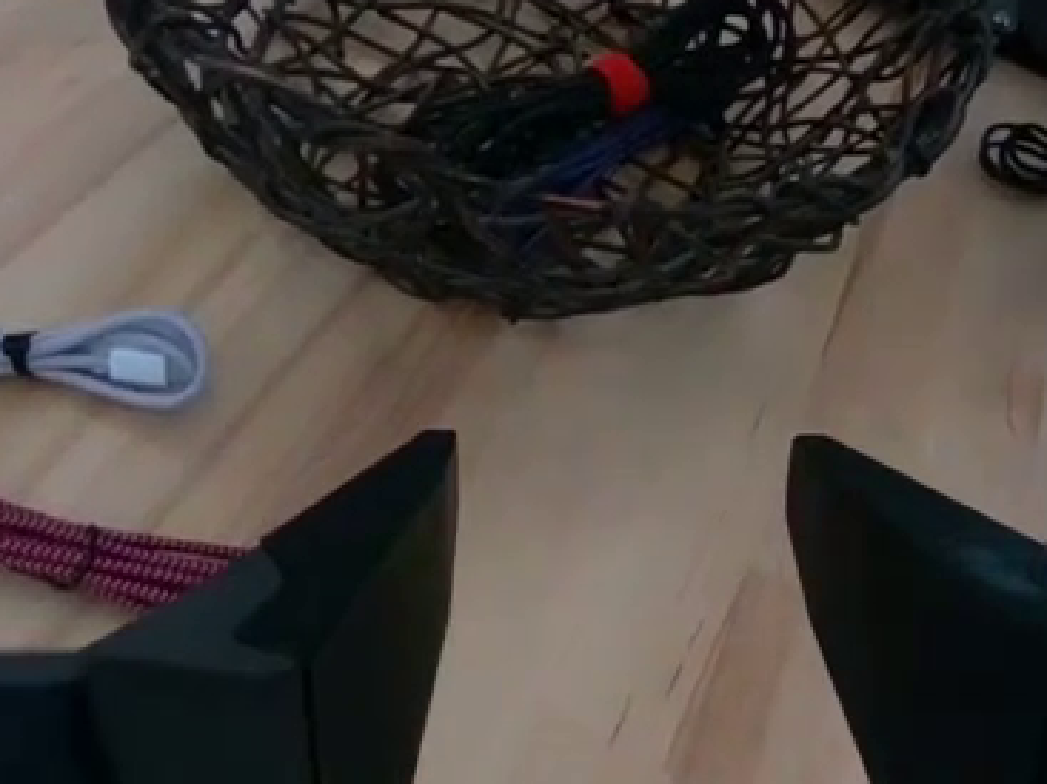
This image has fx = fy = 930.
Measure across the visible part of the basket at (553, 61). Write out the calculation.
Real size ≈ 26.5 cm
Endpoints: (132, 61), (985, 61)
Size in pixels = 985 - 132 = 853 px
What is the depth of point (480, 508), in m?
0.29
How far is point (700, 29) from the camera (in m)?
0.39
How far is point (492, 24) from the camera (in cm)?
41.6
